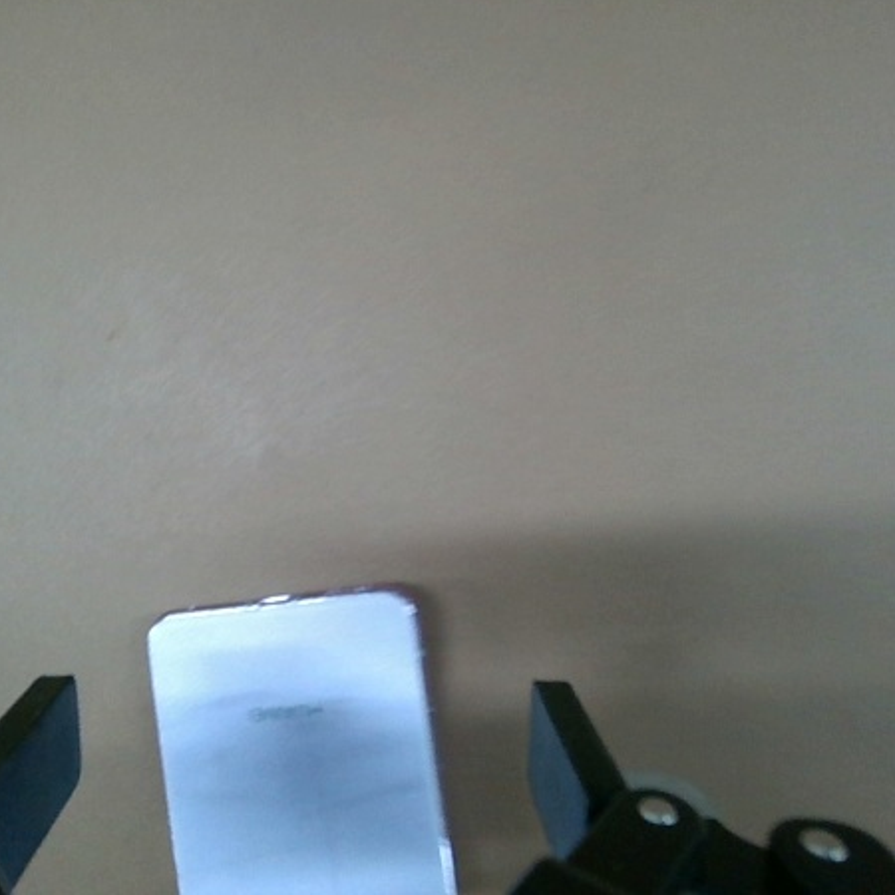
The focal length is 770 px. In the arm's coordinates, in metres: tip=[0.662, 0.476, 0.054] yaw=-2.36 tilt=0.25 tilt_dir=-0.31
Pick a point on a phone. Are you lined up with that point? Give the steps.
Phone: pixel (299, 754)
Where the gripper would land: (341, 658)
Offset right in the image ≈ -0.012 m
Offset up in the image ≈ -0.025 m
Image right, in the arm's axes = (cos(yaw), sin(yaw)) = (cos(-2.36), sin(-2.36)) = (-0.710, -0.704)
Image up, in the arm's axes = (-sin(yaw), cos(yaw)) = (0.704, -0.710)
Move = offset right × image right + offset up × image up = -0.012 × (-0.710, -0.704) + (-0.025) × (0.704, -0.710) = (-0.009, 0.026) m
Goal = tip + move = (0.662, 0.476) + (-0.009, 0.026) = (0.653, 0.502) m
Distance to move = √((-0.009)² + 0.026²) = 0.028 m
Lined up (within 0.02 m)? 0.028 ≥ 0.02, so no
